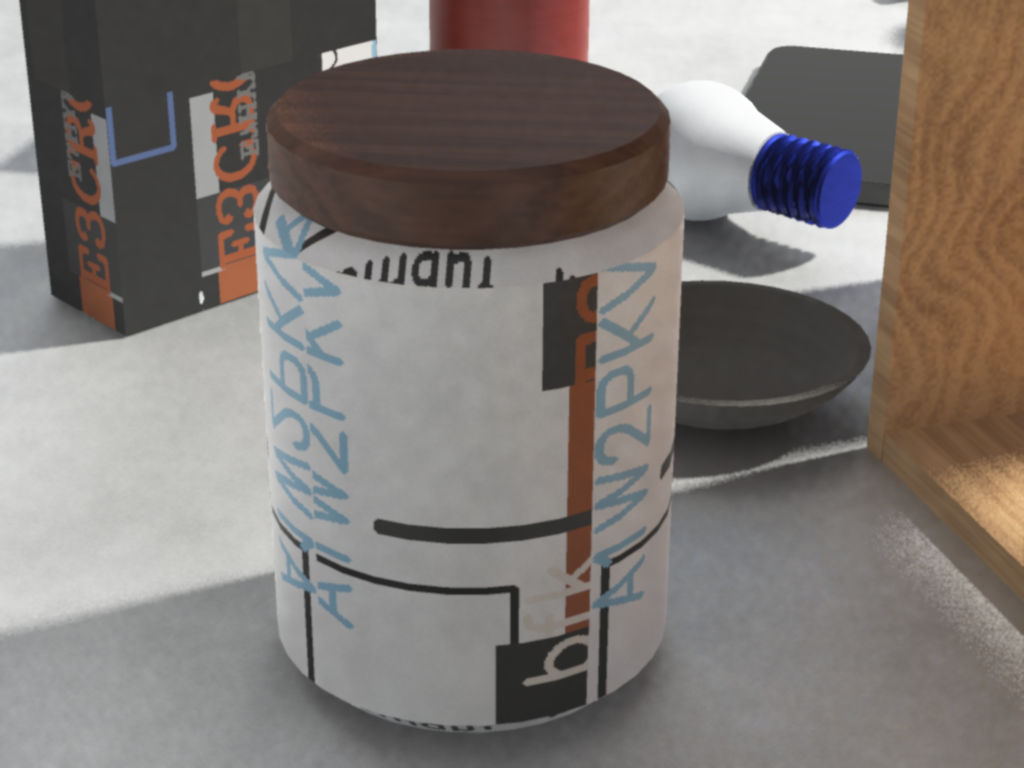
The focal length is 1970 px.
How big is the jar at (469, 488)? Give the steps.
Actual span: about 13.8 cm
Opposite edges: (469, 49), (469, 731)
Apparent span = 731 - 49 = 682 px
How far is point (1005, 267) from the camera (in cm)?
48.5
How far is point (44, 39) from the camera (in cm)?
54.6
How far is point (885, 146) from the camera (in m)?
0.689
